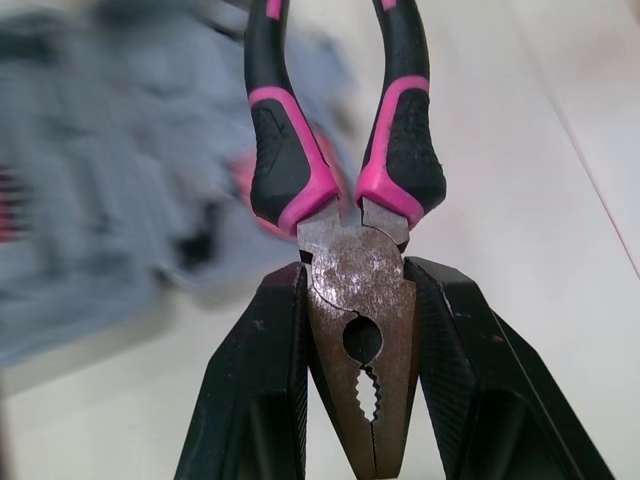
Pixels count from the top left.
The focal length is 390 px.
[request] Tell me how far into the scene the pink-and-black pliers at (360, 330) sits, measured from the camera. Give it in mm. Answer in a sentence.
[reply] In this image, the depth of the pink-and-black pliers at (360, 330) is roughly 85 mm.
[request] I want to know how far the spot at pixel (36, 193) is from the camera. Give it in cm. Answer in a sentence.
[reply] In camera coordinates, the spot at pixel (36, 193) has a depth of 21.1 cm.
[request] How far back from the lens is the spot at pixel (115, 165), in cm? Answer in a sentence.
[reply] From where the picture was taken, the spot at pixel (115, 165) is about 21.9 cm away.
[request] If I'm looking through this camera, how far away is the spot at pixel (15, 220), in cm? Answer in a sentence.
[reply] The spot at pixel (15, 220) is at a depth of 20.7 cm.
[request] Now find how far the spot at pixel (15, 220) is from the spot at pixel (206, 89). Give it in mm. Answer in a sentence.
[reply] The spot at pixel (206, 89) and the spot at pixel (15, 220) sit about 129 mm from each other.
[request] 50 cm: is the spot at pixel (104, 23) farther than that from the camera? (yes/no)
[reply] No
